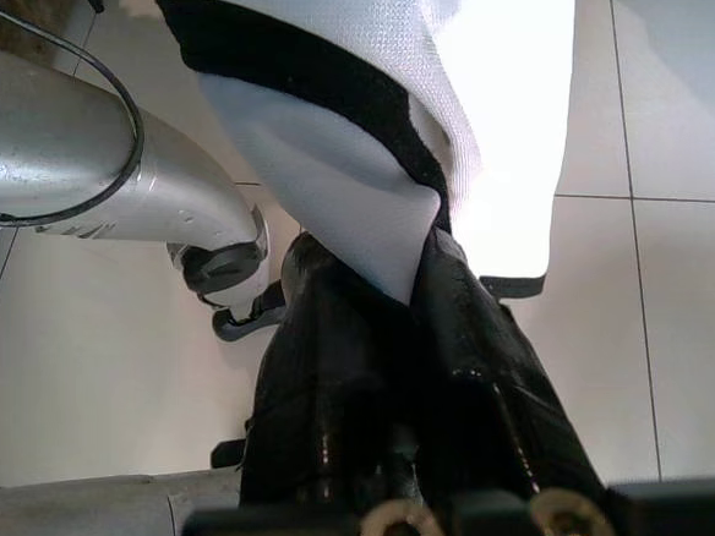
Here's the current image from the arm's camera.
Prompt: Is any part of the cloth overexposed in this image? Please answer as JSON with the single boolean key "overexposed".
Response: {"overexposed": true}

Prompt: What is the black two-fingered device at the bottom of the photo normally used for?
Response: It is normally used for grasping and holding objects.

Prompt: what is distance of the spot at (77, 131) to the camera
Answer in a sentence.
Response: The camera is 0.28 metres from the spot at (77, 131).

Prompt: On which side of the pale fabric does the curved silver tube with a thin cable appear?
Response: The curved silver tube appears to the left of the pale fabric.

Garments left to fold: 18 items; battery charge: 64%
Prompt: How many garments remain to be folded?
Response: There are 18 items left to fold.

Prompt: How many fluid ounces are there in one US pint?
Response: There are 16 US fluid ounces in one US pint.

